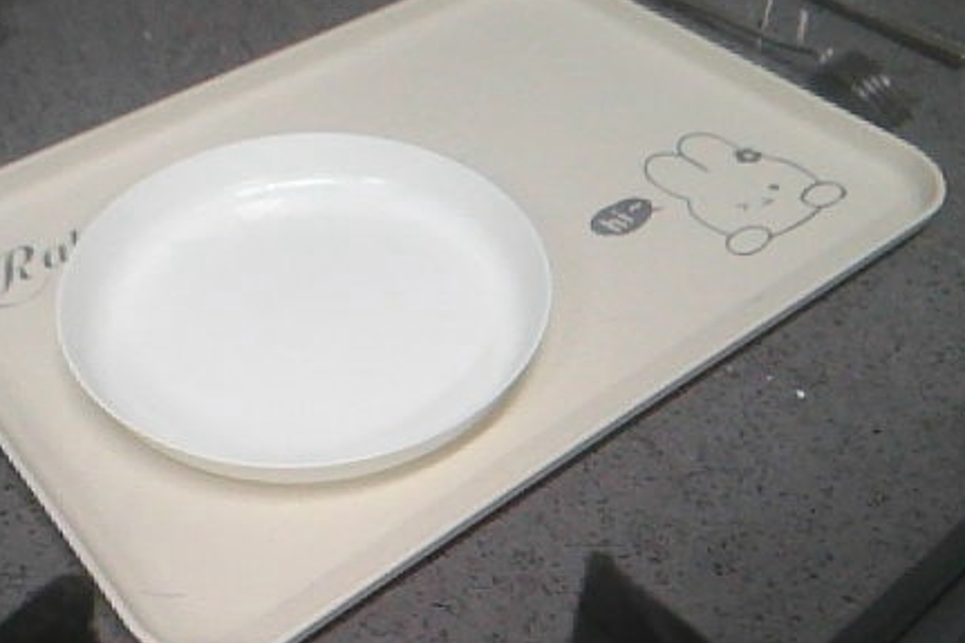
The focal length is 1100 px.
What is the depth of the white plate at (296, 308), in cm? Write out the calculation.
Actual size ~ 18.1 cm
Opposite edges: (59, 306), (549, 306)
Size in pixels = 549 - 59 = 490 px
Depth = focal length * actual size / size in pixels = 1100 * 18.1 / 490 = 40.6 cm
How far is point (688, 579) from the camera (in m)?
0.34
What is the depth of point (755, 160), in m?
0.48
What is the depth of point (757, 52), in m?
0.54
